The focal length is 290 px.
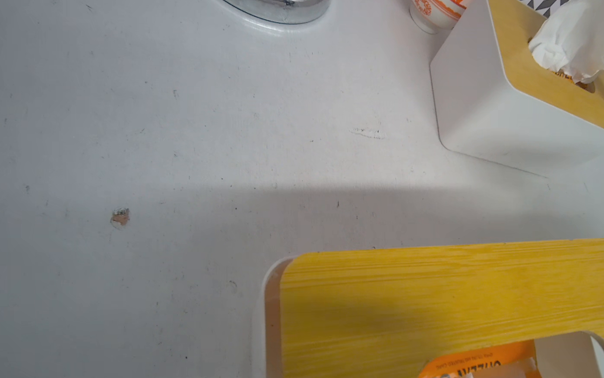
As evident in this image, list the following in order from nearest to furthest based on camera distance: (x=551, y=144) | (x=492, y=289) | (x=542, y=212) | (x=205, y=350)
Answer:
(x=492, y=289) → (x=205, y=350) → (x=551, y=144) → (x=542, y=212)

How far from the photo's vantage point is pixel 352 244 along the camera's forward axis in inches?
9.55

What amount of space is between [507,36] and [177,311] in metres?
0.347

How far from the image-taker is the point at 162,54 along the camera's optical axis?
0.884 feet

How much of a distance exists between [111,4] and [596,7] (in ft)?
1.314

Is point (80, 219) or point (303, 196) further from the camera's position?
point (303, 196)

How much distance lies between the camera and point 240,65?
28.6cm

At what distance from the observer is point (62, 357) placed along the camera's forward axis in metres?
0.175

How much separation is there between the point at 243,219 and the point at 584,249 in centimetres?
22.6

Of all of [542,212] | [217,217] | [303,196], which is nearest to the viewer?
[217,217]

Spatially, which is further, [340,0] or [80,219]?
[340,0]

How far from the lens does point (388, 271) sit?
123 mm

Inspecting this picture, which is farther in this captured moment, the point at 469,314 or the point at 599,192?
the point at 599,192

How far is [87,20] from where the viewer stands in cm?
26.4

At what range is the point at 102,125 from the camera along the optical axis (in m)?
0.234

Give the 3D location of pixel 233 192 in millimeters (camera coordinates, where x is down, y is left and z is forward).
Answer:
(4, 48, 236)

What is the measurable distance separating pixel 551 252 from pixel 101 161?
28.3 cm

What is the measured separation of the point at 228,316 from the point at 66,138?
14.7cm

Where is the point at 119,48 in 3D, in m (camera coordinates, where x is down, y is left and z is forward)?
(-0.094, 0.128, 0.262)

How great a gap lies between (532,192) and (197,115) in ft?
1.280

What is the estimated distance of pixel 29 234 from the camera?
0.198m

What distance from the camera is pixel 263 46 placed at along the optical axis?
30.3cm

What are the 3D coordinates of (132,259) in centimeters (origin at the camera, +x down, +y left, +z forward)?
(4.3, 10.1, 20.3)
